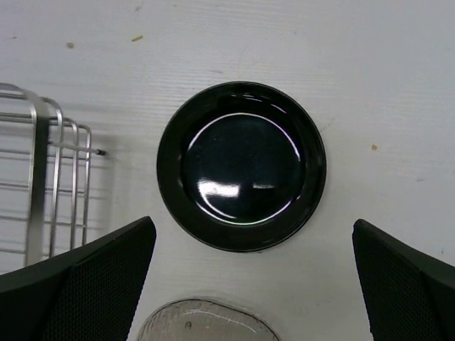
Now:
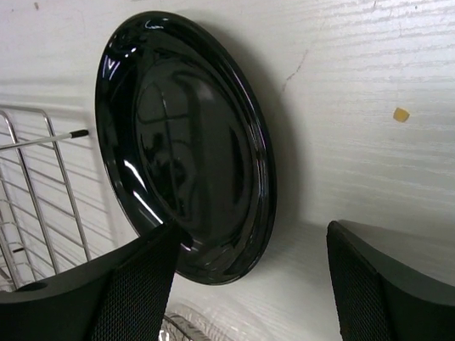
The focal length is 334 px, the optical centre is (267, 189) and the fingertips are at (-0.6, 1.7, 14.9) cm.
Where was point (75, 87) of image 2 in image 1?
[105, 115]
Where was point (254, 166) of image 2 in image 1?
[306, 181]
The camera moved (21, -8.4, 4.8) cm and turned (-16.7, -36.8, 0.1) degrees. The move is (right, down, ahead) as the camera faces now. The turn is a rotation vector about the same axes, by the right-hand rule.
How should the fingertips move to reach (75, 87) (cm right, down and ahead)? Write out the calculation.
In image 1: (105, 115)
Lens distortion: small
Corrected for the turn = (105, 115) rotated by (16.7, 36.8, -0.1) degrees = (328, 12)
Parallax in x = 328 - 75 = 253 px
Pixels from centre = 328 - 267 = 61 px
Depth = (focal length * move right - pixels from centre * move ahead) / parallax = (334 * 21 - 61 * 4.8) / 253 = (7014 - 292.8) / 253 = 6721.2 / 253 = 26.6 cm
Right of the camera: about -15.6 cm
Down from the camera: about -8.2 cm
From the fingertips = (right, down, depth) - fingertips = (-15.6, -8.2, 26.6) - (-0.6, 1.7, 14.9) = (-15.0, -9.9, 11.7) cm
Is that point where the fingertips would close? no
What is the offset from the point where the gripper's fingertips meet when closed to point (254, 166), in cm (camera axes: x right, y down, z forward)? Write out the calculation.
In image 1: (306, 181)
Lens distortion: small
Corrected for the turn = (306, 181) rotated by (16.7, 36.8, -0.1) degrees = (599, 52)
Parallax in x = 599 - 254 = 345 px
Pixels from centre = 599 - 267 = 332 px
Depth = (focal length * move right - pixels from centre * move ahead) / parallax = (334 * 21 - 332 * 4.8) / 345 = (7014 - 1593.6) / 345 = 5420.4 / 345 = 15.7 cm
Right of the camera = (x - centre x) * depth / focal length = (254 - 267) * 15.7 / 334 = -0.6 cm
Down from the camera = (y - centre y) * depth / focal length = (166 - 189) * 15.7 / 334 = -1.1 cm
From the fingertips = (right, down, depth) - fingertips = (-0.6, -1.1, 15.7) - (-0.6, 1.7, 14.9) = (0.0, -2.8, 0.8) cm
Is that point where the fingertips would close? no
